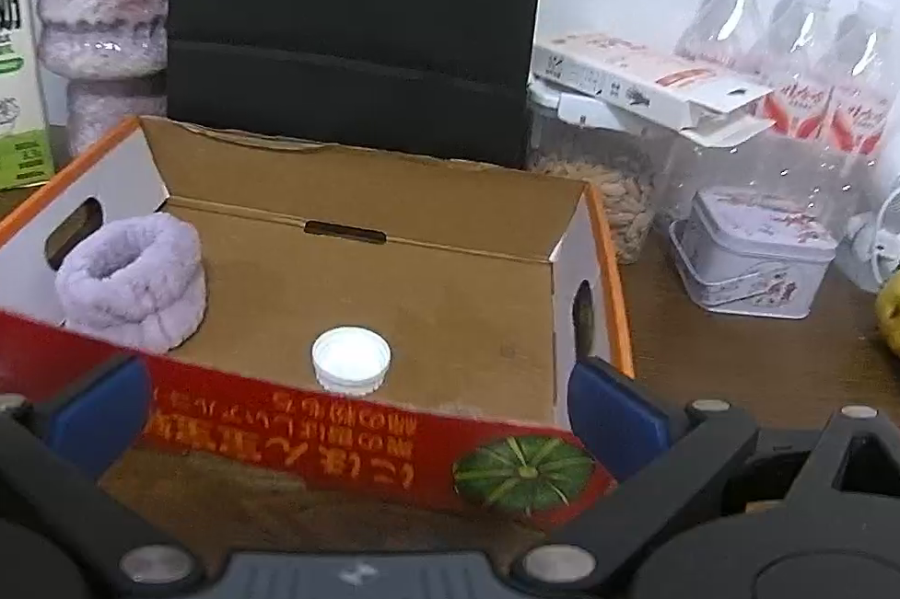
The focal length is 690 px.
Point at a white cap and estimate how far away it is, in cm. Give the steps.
Location: (351, 358)
Endpoints: (312, 361), (390, 361)
Size in pixels = 390 - 312 = 78 px
Physical size: about 4.1 cm
Depth = focal length * physical size / size in pixels = 690 * 4.1 / 78 = 36.3 cm
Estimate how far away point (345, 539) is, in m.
0.28
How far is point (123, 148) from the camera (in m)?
0.46
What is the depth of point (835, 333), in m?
0.42
